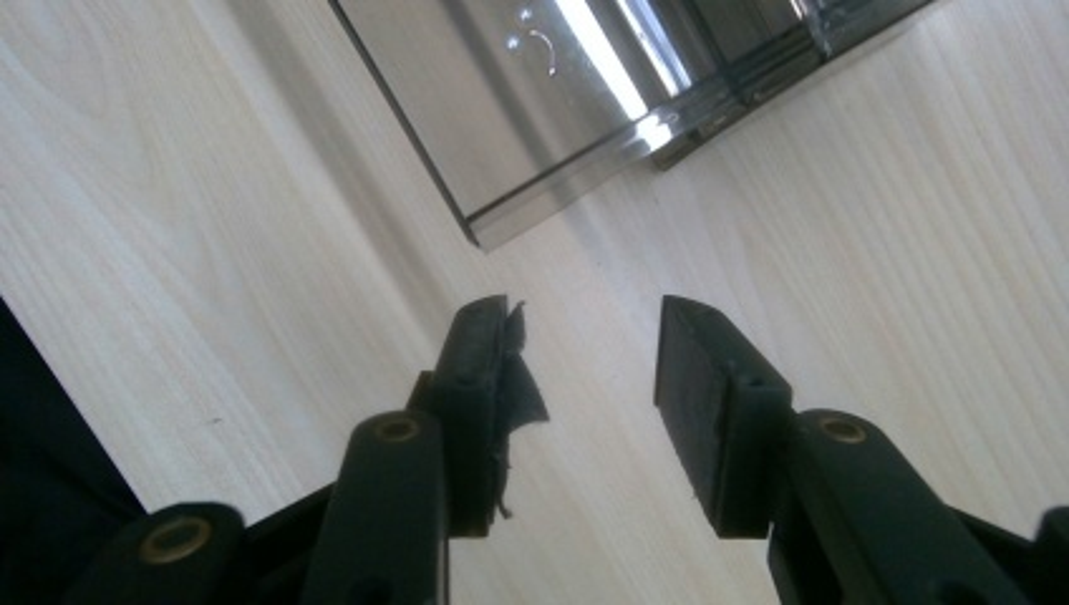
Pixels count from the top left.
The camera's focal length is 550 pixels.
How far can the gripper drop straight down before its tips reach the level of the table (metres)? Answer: I'd estimate 0.106 meters.
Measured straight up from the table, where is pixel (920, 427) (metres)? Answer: Its height is 0.000 meters.
